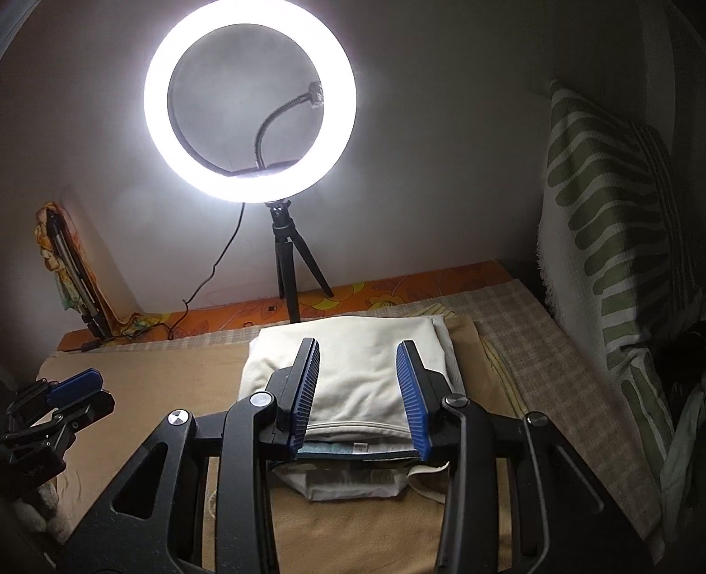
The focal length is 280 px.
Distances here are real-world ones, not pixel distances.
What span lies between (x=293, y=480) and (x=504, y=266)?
0.582 metres

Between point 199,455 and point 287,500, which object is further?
point 287,500

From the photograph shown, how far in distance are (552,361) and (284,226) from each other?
45.2 centimetres

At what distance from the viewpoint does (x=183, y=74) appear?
8.65 inches

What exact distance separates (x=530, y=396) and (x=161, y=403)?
0.539m

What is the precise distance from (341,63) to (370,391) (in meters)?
0.321

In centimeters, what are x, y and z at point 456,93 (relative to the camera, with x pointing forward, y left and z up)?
(33.7, -16.4, 30.1)

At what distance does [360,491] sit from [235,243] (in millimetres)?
405

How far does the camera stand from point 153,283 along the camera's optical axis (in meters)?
0.451

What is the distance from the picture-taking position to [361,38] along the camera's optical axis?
27.0 cm

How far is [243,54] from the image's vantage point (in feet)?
0.751

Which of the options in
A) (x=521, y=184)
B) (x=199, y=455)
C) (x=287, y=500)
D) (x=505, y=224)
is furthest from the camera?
(x=505, y=224)

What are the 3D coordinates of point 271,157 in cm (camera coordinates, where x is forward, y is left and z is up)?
(29.9, 9.8, 15.4)

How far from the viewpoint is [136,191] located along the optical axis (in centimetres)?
33.8

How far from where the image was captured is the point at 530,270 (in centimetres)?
57.6

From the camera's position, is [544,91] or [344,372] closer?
[344,372]

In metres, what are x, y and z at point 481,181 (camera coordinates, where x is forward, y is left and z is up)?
(0.438, -0.233, 0.188)

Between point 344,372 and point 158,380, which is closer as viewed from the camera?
point 344,372

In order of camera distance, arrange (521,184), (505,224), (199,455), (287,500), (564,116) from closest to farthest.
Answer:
(199,455), (287,500), (564,116), (521,184), (505,224)

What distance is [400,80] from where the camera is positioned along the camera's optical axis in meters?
0.319

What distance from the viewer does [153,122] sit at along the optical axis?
22.7 cm

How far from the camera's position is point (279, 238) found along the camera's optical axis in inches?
14.86

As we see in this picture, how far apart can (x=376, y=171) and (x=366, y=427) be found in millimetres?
356
